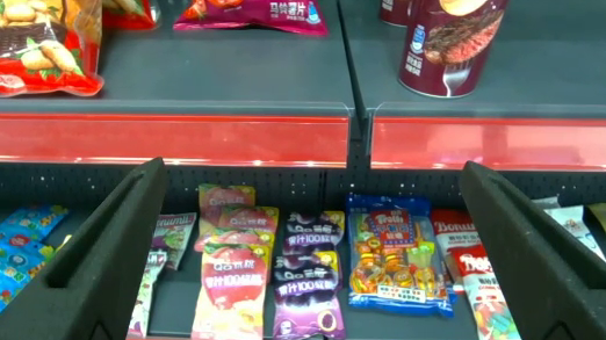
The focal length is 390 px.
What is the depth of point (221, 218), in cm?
71.5
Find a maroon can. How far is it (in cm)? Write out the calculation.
Location: (459, 4)
Endpoints: (409, 22), (492, 39)
Size in pixels = sqrt((492 - 409)^2 + (39 - 22)^2) = 85 px
Physical size ≈ 6.3 cm
Depth = focal length * physical size / size in pixels = 390 * 6.3 / 85 = 28.9 cm
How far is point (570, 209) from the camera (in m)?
0.673
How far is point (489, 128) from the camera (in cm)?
29.4
